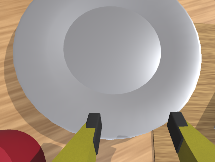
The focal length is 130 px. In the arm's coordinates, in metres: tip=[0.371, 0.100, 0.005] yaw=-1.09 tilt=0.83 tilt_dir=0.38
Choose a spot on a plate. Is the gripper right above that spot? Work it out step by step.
Plate: pixel (107, 62)
Going straight down, the gripper lands at: (128, 118)
Offset right in the image ≈ -0.026 m
Offset up in the image ≈ 0.076 m
Image right, in the arm's axes = (cos(yaw), sin(yaw)) = (cos(-1.09), sin(-1.09)) = (0.462, -0.887)
Image up, in the arm's axes = (-sin(yaw), cos(yaw)) = (0.887, 0.462)
Move = offset right × image right + offset up × image up = -0.026 × (0.462, -0.887) + 0.076 × (0.887, 0.462) = (0.055, 0.058) m
Target = tip + move = (0.371, 0.100) + (0.055, 0.058) = (0.426, 0.158) m
Length of the move = √(0.055² + 0.058²) = 0.080 m
Lined up (within 0.02 m)? 0.080 ≥ 0.02, so no
